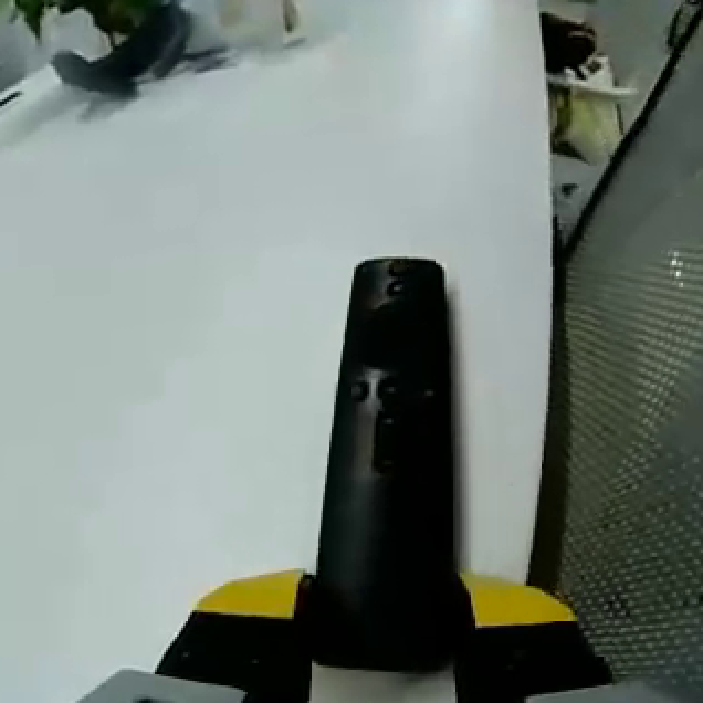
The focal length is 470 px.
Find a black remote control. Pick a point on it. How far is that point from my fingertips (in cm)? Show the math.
Where the fingertips would meet: at (379, 522), depth ~ 12.4 cm
Black remote control: at (387, 611), depth ~ 10.5 cm
Ahead = object depth - fingertip depth = 10.5 - 12.4 = -1.9 cm
Right of the fingertips ~ 0.2 cm
Down from the fingertips ~ 1.8 cm
Total distance = sqrt(ahead**2 + right**2 + down**2) = sqrt((-1.9)**2 + 0.2**2 + 1.8**2) = 2.6 cm
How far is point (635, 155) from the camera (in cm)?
18.3
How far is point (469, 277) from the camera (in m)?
0.204
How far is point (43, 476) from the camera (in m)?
0.140
